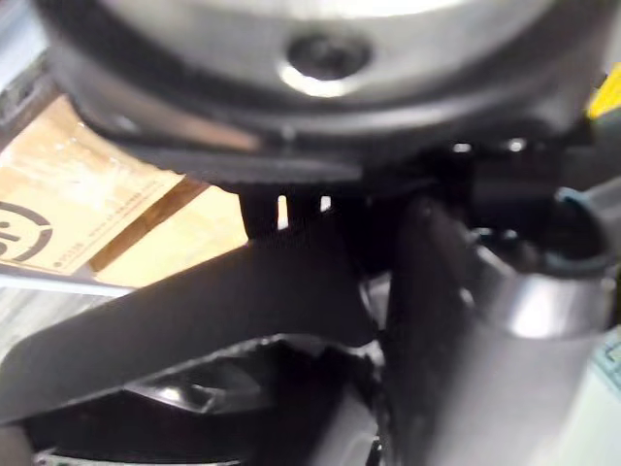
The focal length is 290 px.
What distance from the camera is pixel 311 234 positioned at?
2.96 inches

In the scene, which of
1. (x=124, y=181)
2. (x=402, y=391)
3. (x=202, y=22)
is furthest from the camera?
(x=124, y=181)

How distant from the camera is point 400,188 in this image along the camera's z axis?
0.199 feet

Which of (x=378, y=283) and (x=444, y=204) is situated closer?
(x=444, y=204)

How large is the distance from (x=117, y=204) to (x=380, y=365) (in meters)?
0.349

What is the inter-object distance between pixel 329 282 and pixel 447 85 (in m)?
0.044

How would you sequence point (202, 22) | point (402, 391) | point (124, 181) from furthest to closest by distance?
point (124, 181), point (402, 391), point (202, 22)

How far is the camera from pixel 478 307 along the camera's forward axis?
0.140 ft

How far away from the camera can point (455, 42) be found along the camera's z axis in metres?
0.039

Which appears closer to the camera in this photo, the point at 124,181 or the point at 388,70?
the point at 388,70

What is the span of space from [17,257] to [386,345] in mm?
408

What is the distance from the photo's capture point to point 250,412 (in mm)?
93

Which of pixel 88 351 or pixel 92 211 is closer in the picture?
pixel 88 351

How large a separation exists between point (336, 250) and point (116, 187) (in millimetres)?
320

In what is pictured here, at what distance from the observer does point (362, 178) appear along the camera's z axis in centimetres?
5.6

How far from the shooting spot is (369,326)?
2.40 inches

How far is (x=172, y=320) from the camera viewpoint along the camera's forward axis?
2.79 inches

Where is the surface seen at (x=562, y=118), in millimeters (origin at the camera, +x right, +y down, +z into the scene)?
(39, -21, 47)

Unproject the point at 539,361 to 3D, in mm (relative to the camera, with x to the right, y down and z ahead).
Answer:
(32, 17, 43)

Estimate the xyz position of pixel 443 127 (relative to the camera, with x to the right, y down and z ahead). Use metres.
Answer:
(0.020, -0.020, 0.047)

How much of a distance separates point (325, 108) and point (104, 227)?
369mm

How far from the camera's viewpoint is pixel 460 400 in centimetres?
5.0
